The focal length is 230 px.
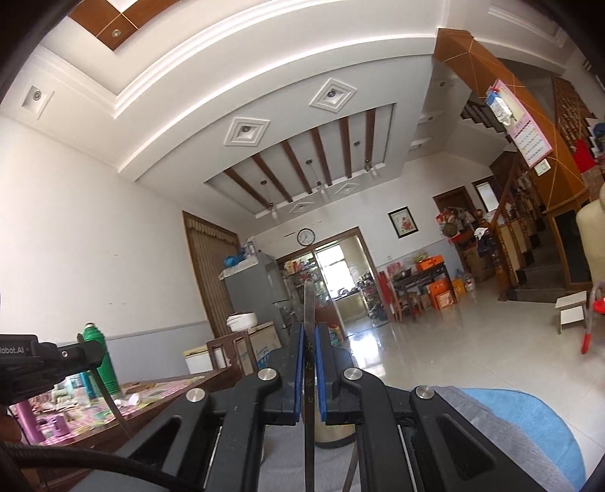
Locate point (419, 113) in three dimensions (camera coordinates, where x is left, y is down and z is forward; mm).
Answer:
(-1561, -2114, 2401)

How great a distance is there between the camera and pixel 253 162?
2682mm

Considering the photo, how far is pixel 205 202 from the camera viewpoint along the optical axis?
297.4 cm

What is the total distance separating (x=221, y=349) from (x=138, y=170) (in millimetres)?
1899

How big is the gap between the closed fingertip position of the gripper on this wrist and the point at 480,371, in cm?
182.5

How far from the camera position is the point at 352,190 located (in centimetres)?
444.4

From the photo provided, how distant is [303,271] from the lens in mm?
4832

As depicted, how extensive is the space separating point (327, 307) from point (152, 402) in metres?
4.203

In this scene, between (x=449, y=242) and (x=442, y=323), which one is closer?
(x=442, y=323)

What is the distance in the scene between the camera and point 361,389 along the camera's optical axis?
0.064 metres

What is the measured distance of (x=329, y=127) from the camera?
251.1cm

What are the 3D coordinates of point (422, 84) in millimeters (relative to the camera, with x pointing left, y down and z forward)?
(-1338, -2098, 1805)

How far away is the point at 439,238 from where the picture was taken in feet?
13.846

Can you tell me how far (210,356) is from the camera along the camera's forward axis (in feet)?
5.165

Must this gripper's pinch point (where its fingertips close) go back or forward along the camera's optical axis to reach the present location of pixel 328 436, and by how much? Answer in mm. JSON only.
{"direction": "forward", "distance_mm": 300}

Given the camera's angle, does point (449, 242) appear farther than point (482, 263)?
Yes

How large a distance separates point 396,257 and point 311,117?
3.190 meters

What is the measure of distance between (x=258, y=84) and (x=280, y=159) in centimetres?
142.0

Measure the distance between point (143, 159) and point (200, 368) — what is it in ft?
6.454

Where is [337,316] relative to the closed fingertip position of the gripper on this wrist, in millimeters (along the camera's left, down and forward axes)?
(-620, 948, 4422)

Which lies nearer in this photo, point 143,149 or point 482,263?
point 143,149

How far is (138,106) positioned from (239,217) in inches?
108.56

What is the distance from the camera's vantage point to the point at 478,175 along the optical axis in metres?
4.072

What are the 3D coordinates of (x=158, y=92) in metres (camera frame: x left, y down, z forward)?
(1.150, -1.356, 1.142)

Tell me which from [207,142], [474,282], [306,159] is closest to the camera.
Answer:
[207,142]

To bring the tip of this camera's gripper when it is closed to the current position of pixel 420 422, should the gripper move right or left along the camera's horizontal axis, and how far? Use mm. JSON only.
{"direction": "right", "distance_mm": 31}

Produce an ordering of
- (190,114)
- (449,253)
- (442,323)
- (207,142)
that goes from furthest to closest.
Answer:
(449,253)
(442,323)
(207,142)
(190,114)
